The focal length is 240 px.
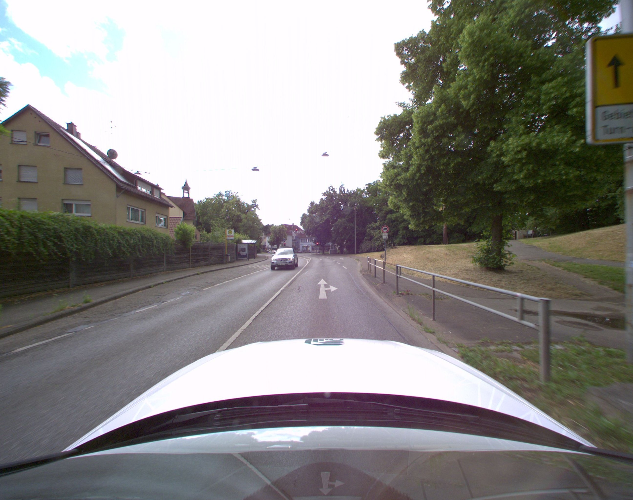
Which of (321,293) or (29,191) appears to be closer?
(321,293)

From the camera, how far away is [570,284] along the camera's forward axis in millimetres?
8564

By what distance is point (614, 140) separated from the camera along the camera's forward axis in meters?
2.76

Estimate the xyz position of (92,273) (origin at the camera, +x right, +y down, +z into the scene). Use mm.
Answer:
(-9109, 978, 9437)

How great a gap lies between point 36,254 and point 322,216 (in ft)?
170

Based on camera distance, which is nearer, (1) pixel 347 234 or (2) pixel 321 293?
(2) pixel 321 293

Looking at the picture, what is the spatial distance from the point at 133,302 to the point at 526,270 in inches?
600

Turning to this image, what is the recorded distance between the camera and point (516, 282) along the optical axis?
8.75m

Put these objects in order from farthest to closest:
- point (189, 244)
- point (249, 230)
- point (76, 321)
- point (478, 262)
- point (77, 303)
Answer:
point (249, 230), point (189, 244), point (478, 262), point (77, 303), point (76, 321)

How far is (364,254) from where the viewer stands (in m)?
43.3

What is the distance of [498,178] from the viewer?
8390 millimetres

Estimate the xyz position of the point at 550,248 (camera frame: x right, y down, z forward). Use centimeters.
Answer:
(1596, 3, 1645)

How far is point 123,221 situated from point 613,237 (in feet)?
121

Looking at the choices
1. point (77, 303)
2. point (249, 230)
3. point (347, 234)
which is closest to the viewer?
point (77, 303)

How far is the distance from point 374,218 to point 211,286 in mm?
49663

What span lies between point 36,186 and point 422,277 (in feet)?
94.3

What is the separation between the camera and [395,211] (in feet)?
43.7

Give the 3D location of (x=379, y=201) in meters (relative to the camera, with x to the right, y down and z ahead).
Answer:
(12.91, -10.28, 52.51)

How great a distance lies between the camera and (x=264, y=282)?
11.3m

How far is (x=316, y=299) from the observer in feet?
24.2

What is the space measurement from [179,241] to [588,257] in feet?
83.7

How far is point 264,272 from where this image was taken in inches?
651

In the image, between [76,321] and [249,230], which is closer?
[76,321]
